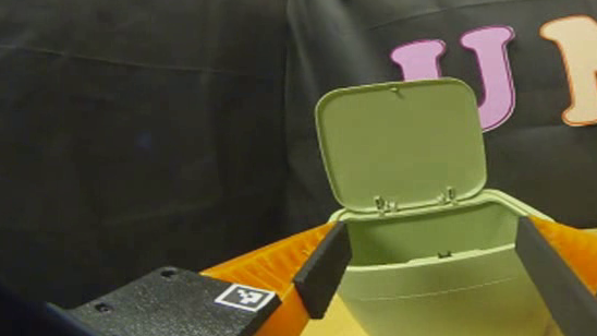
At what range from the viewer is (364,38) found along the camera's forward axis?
85.1 centimetres

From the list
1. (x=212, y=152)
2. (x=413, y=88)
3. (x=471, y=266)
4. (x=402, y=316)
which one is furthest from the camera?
(x=212, y=152)

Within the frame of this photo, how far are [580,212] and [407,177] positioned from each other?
55.2cm

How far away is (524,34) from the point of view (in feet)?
1.831

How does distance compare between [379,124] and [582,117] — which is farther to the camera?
[582,117]

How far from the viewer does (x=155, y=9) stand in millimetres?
664

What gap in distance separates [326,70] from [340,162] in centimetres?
63.3

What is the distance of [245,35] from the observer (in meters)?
0.868

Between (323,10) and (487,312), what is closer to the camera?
(487,312)

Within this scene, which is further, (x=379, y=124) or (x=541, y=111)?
(x=541, y=111)

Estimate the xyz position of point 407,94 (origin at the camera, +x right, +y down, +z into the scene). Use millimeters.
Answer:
(125, -95, 370)

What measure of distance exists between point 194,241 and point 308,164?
43.4 centimetres

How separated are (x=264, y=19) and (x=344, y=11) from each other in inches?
9.47

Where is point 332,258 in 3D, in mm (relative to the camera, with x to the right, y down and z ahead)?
(12, 44, 146)

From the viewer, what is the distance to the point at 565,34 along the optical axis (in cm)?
49.4

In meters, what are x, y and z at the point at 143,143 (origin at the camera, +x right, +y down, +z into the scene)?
(-0.335, -0.034, 0.679)

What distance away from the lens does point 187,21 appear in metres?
0.730

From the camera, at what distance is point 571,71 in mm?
512

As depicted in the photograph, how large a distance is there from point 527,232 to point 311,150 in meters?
0.886

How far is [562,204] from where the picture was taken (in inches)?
24.54

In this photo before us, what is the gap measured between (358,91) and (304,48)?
66.7cm

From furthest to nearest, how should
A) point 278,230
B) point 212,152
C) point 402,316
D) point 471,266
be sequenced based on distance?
point 278,230, point 212,152, point 402,316, point 471,266

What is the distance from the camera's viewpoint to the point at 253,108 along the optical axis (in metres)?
0.905
